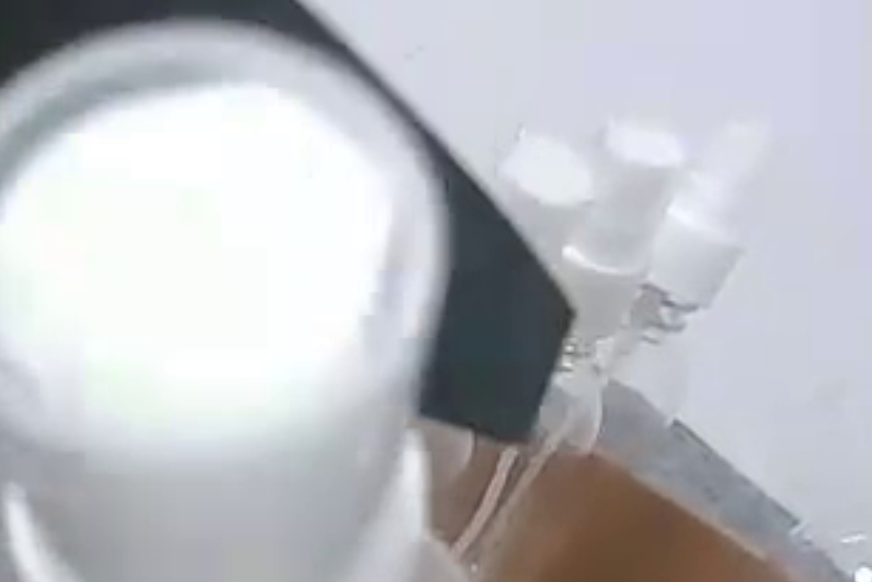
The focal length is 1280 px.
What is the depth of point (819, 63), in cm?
44.0
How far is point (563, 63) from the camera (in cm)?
50.1
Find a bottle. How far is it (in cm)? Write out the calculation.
Location: (697, 251)
Endpoints: (641, 396), (746, 123)
Size in the image = sqrt((746 - 641)**2 + (396 - 123)**2) = 292 px
Actual size ~ 6.7 cm
Depth = focal length * actual size / size in the image = 1280 * 6.7 / 292 = 29.4 cm
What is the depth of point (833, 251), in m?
0.447
